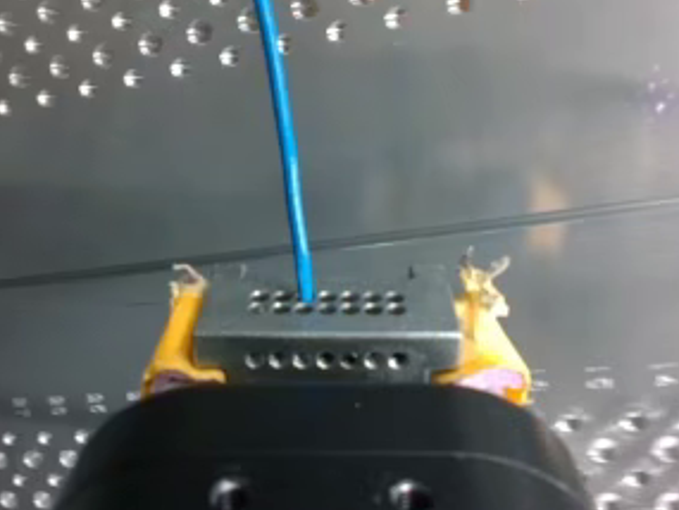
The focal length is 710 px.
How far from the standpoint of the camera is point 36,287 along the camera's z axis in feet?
0.976

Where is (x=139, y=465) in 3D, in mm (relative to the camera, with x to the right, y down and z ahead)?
(-21, 22, 74)

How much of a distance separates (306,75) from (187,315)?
144mm

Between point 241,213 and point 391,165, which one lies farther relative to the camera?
point 241,213

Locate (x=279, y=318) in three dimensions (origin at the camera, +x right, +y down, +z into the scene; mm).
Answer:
(-10, 10, 115)

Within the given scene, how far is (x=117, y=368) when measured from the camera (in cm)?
29.4

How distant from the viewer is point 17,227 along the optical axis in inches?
11.58

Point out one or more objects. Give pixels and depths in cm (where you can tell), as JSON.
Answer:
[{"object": "blue cable", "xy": [289, 141]}, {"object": "grey connector", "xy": [322, 341], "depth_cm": 11.1}]

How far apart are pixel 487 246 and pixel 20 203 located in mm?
188

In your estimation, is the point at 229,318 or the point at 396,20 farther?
the point at 396,20

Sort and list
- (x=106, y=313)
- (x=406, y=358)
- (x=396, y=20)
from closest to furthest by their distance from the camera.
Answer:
1. (x=406, y=358)
2. (x=396, y=20)
3. (x=106, y=313)

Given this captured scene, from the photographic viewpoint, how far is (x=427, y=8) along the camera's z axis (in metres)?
0.228

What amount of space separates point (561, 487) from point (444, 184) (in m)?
0.171

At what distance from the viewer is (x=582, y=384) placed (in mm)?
239

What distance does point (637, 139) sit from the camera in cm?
21.8

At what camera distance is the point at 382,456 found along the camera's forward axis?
0.246 ft

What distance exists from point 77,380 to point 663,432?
22.7cm

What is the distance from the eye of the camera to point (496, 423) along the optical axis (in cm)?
8.1
